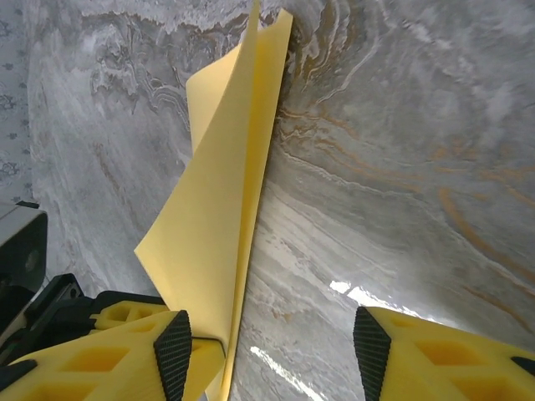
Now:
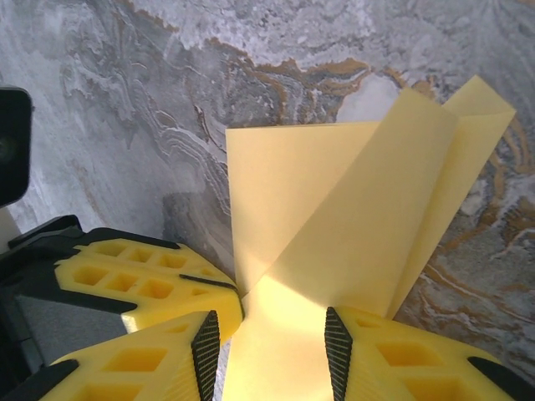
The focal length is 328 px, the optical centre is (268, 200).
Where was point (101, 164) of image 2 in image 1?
[114, 134]
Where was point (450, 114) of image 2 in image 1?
[278, 25]
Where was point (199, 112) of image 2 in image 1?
[174, 70]
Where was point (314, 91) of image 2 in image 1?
[228, 35]
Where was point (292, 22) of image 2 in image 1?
[218, 2]
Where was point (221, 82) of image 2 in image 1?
[186, 47]
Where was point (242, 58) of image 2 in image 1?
[196, 30]
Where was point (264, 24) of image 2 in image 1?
[205, 7]
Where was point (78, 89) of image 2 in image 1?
[102, 85]
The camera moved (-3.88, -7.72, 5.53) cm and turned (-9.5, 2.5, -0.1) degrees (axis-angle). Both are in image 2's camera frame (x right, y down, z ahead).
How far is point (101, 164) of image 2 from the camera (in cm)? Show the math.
Same point in image 1: (114, 134)
Lens distortion: small
Without the rotation = (114, 134) rotated by (9.5, -2.5, 0.1) degrees = (88, 72)
Parallax in y = 72 - 164 = -92 px
Pixels from centre = 72 - 200 = -128 px
Depth = (focal length · move down - pixels from centre · move ahead) / parallax = (328 · (-7.72) - (-128) · 5.53) / (-92) = (-2532.16 - (-707.84)) / (-92) = -1824.32 / (-92) = 19.8 cm
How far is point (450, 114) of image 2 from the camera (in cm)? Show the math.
Same point in image 1: (278, 25)
Lens distortion: small
Without the rotation = (278, 25) rotated by (9.5, -2.5, 0.1) degrees = (264, -52)
Parallax in x = 264 - 450 = -186 px
Pixels from centre = 264 - 268 = -4 px
Depth = (focal length · move right - pixels from centre · move ahead) / parallax = (328 · (-3.88) - (-4) · 5.53) / (-186) = (-1272.64 - (-22.12)) / (-186) = -1250.52 / (-186) = 6.7 cm
